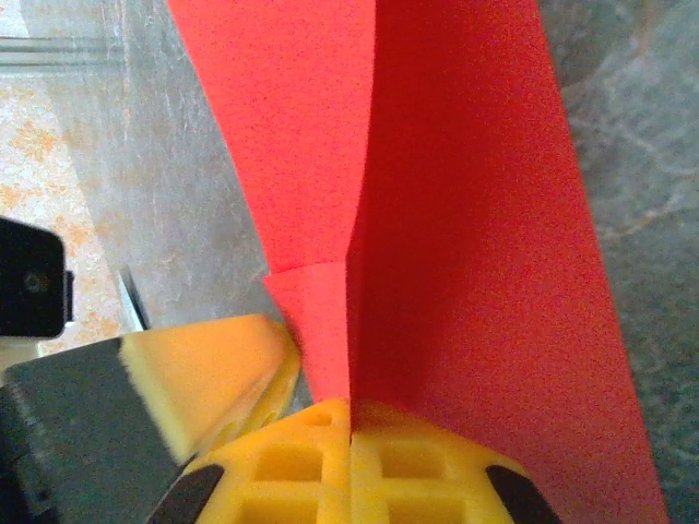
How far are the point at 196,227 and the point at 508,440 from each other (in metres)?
0.159

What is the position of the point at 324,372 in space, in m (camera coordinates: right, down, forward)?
(-0.008, 0.034, 0.125)

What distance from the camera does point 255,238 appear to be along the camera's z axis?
141 millimetres

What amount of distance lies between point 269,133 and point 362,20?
1.76 inches

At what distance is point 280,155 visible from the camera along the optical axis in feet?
0.363

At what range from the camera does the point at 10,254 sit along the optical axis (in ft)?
0.486

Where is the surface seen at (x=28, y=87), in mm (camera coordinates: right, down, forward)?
(-447, -235, 582)

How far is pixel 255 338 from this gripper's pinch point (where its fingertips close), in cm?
4.0

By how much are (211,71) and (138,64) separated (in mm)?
94

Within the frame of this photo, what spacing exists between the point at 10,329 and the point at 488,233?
0.160m

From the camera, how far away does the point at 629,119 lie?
4.7cm

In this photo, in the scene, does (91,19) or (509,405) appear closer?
(509,405)

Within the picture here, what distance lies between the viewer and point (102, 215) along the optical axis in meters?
0.456

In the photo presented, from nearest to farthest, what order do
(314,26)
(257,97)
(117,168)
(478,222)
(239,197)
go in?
(478,222)
(314,26)
(257,97)
(239,197)
(117,168)

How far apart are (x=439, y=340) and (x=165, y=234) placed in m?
0.206

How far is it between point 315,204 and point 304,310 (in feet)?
0.112

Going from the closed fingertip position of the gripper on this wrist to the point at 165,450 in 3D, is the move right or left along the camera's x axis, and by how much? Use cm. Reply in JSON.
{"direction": "left", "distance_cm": 4.4}

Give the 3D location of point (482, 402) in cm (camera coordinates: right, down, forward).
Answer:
(2.3, 2.5, 7.5)

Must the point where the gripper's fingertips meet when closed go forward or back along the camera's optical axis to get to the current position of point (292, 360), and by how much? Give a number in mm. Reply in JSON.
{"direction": "forward", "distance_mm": 36}

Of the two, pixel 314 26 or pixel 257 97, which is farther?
pixel 257 97

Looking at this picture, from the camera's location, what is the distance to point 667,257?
48 mm

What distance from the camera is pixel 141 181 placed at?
0.253 metres

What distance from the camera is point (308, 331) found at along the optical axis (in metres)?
0.125

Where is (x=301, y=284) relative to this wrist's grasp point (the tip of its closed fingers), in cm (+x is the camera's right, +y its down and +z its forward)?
(-1.5, -2.8, 2.7)

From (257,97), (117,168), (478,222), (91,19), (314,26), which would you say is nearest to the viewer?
(478,222)

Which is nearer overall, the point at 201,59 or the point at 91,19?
the point at 201,59

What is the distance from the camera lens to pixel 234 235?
15.4 centimetres
